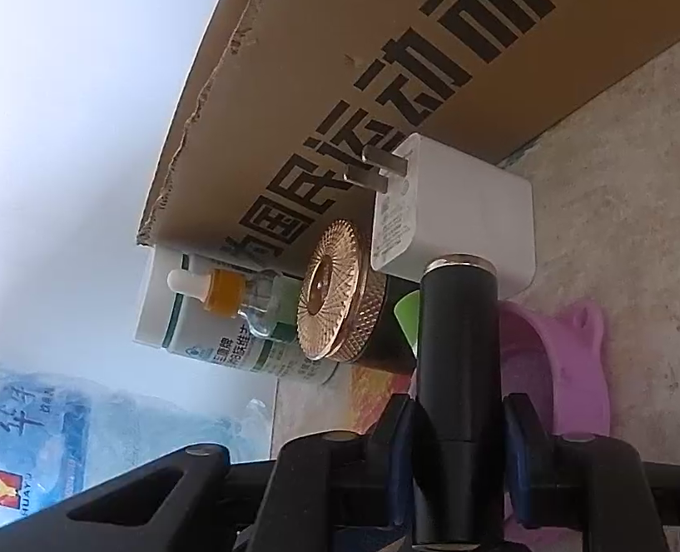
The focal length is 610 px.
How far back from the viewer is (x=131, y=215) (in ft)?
2.925

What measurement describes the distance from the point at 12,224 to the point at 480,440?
0.862 meters

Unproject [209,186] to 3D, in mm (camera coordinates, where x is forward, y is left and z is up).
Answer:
(255, 55, 36)

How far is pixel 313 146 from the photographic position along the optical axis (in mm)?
221

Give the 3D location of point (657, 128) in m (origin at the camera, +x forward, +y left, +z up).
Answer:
(0.154, -0.087, 0.041)

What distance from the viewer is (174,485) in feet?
0.267

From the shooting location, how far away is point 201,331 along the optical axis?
0.289 m

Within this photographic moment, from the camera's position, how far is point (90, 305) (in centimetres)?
83.5

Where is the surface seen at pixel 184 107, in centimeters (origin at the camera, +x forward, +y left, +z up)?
(35.7, 9.6, 9.9)

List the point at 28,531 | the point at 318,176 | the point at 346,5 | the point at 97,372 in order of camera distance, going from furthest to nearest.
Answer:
the point at 97,372 → the point at 318,176 → the point at 346,5 → the point at 28,531

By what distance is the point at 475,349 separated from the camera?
0.426ft

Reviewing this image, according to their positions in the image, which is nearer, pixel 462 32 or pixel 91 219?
pixel 462 32

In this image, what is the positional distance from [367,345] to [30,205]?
770 millimetres

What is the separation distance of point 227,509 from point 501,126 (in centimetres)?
16.0

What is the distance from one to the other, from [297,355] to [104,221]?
2.179 feet

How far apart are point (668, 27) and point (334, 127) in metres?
0.114

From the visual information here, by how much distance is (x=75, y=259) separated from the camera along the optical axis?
84.0 cm

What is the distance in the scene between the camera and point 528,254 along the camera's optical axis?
7.52 inches

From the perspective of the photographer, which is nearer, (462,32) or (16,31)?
(462,32)

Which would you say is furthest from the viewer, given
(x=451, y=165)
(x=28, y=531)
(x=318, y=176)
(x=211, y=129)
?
(x=318, y=176)

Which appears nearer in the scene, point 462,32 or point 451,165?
point 462,32

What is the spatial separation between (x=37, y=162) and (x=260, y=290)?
733 mm

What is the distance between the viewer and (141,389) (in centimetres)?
83.9
